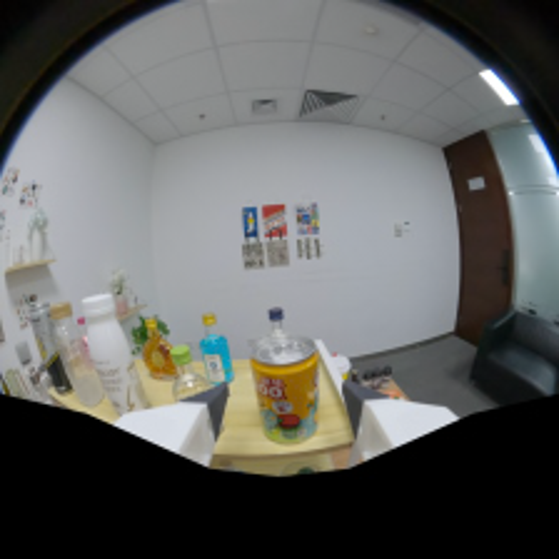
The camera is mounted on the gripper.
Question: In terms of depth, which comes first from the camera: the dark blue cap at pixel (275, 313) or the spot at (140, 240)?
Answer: The dark blue cap at pixel (275, 313)

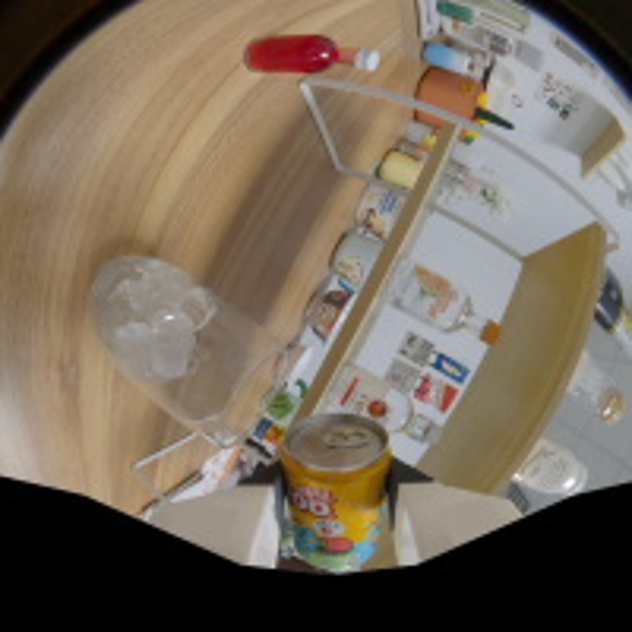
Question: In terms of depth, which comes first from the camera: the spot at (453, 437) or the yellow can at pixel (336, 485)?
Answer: The yellow can at pixel (336, 485)

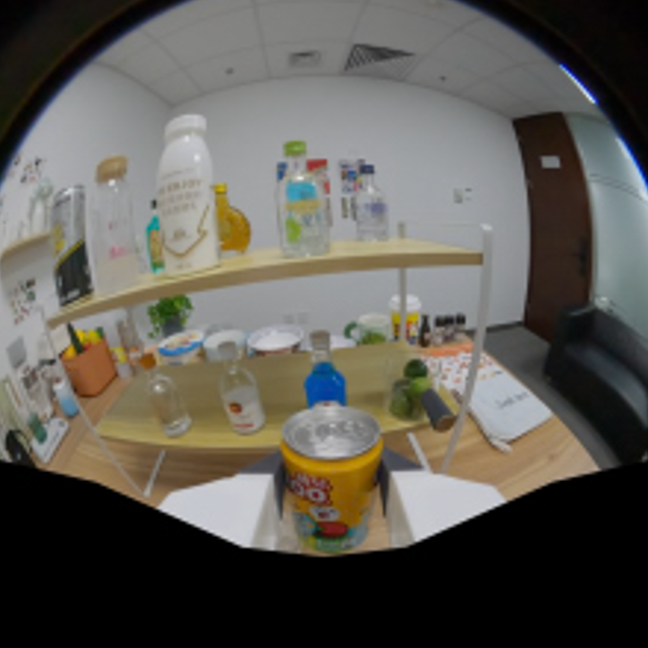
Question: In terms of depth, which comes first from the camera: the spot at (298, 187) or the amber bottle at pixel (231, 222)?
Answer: The spot at (298, 187)

